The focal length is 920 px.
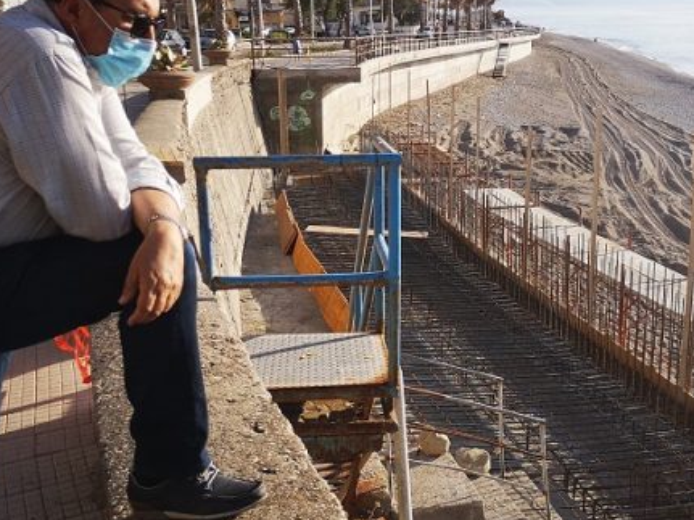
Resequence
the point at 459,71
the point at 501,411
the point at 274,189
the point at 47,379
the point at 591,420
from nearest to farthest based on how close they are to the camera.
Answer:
the point at 47,379 < the point at 501,411 < the point at 591,420 < the point at 274,189 < the point at 459,71

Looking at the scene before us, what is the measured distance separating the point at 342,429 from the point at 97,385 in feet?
5.25

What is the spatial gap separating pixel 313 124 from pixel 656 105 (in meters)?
35.3

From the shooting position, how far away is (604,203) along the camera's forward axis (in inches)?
1093

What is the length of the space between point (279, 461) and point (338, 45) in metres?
45.6

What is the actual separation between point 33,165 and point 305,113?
25653 mm

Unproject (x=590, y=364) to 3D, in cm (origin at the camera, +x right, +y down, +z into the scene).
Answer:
(341, 147, 1273)

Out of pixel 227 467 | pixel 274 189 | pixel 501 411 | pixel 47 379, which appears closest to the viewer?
pixel 227 467

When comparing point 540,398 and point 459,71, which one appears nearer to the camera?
point 540,398

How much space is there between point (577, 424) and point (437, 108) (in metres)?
36.6

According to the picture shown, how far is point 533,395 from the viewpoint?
12.0m

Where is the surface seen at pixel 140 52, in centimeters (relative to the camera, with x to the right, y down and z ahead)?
(-48, -49, 219)

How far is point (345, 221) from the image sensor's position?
20.7 metres

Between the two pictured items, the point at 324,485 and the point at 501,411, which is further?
the point at 501,411

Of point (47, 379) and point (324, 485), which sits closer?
point (324, 485)

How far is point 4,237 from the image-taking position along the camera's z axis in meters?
2.03

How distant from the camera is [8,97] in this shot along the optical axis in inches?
73.7

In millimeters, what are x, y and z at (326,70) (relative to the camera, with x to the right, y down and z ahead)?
(-621, -5776, 28111)

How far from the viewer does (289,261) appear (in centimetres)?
1598

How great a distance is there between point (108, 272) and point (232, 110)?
1844 centimetres

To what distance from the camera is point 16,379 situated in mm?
4917

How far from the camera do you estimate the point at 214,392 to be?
317 cm

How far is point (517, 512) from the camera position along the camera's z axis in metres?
8.16
